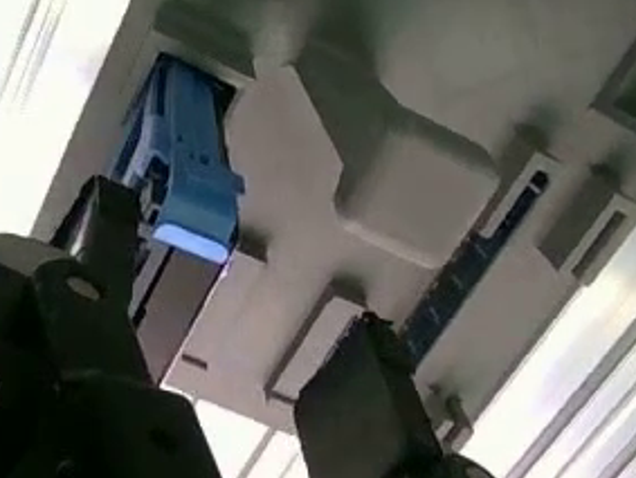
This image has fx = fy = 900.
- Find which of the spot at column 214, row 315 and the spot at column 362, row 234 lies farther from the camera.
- the spot at column 214, row 315
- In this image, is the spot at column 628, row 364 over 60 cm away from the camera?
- nope
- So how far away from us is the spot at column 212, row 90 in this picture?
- 28.8 cm
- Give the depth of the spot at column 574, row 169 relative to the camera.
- 36.5 cm
